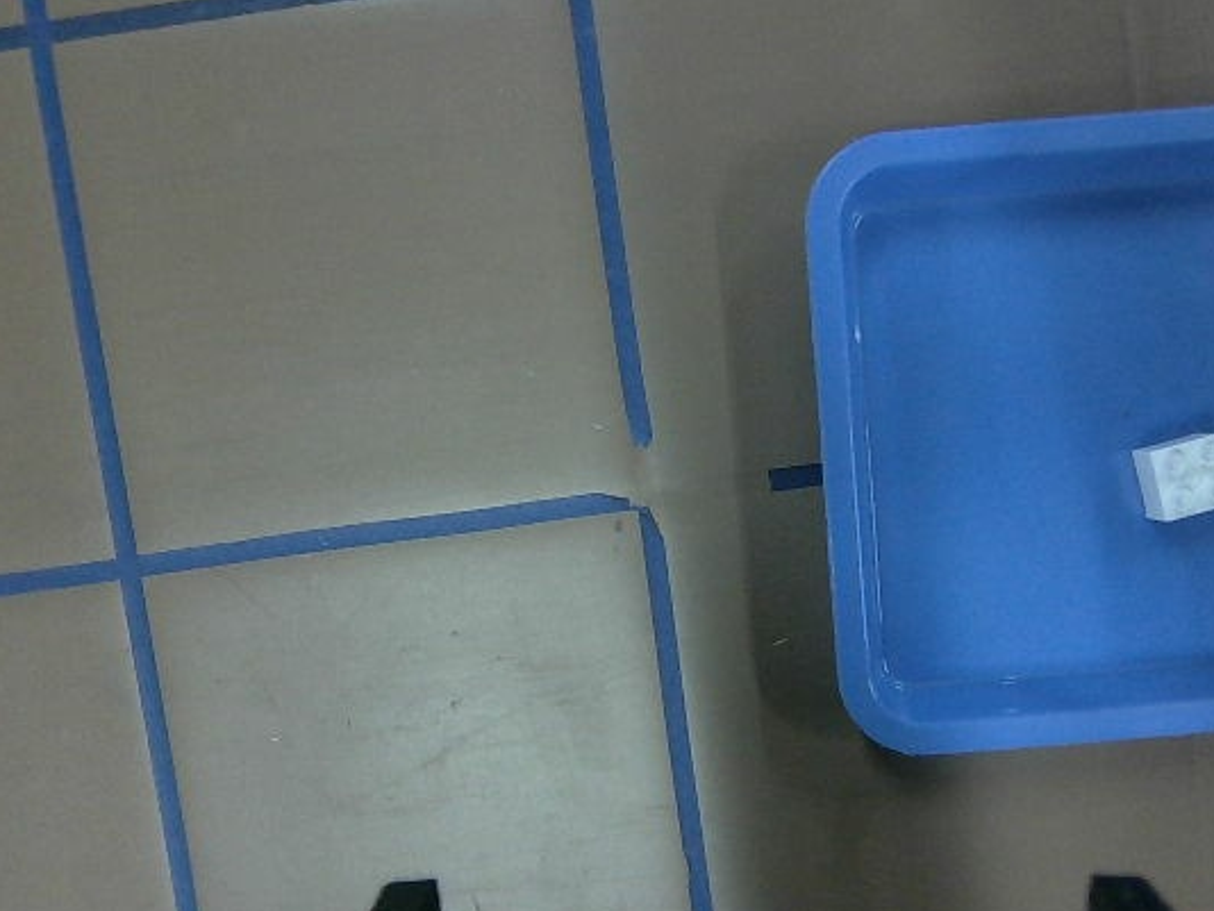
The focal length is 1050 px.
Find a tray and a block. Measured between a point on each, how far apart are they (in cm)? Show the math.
Tray: at (1049, 296), depth ≈ 47.2 cm
Block: at (1185, 473), depth ≈ 45.8 cm
Difference across the image ≈ 9.7 cm
Depth difference = 47.2 − 45.8 = 1.4 cm
Distance = √(difference across the image² + depth difference²) = √(9.7² + 1.4²) = 9.8 cm
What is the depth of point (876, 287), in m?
0.47
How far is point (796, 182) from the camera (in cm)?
47.0
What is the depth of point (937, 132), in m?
0.44
